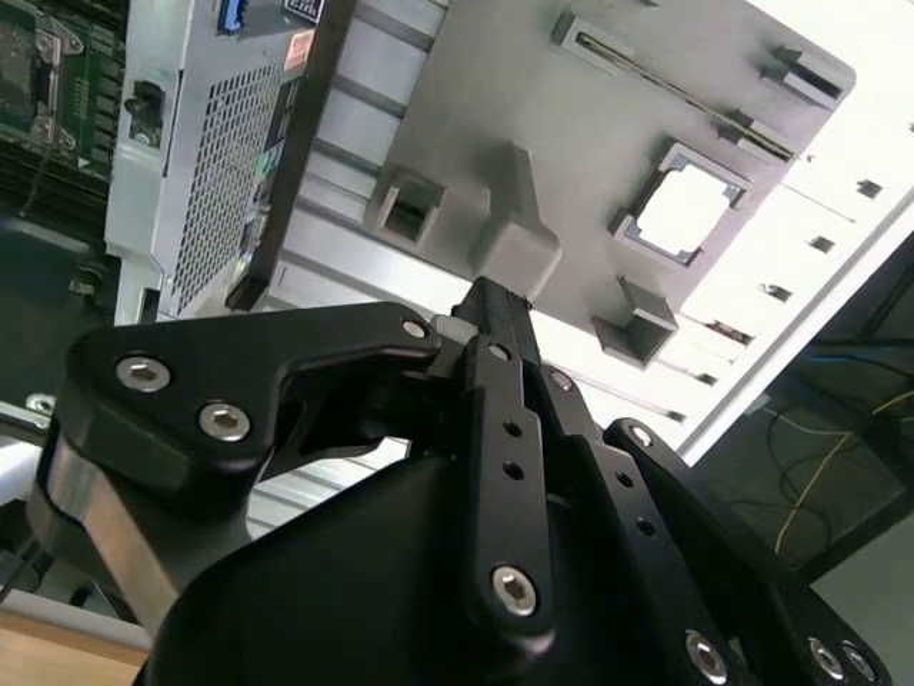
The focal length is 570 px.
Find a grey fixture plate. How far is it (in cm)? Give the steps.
Pixel: (496, 85)
Edges: (427, 62), (756, 207)
Size in pixels = sqrt((756 - 427)^2 + (207 - 62)^2) = 360 px
Physical size ≈ 21.6 cm
Distance = focal length * physical size / size in pixels = 570 * 21.6 / 360 = 34.2 cm
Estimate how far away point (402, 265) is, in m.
0.384
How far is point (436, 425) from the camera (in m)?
0.110
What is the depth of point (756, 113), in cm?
31.7
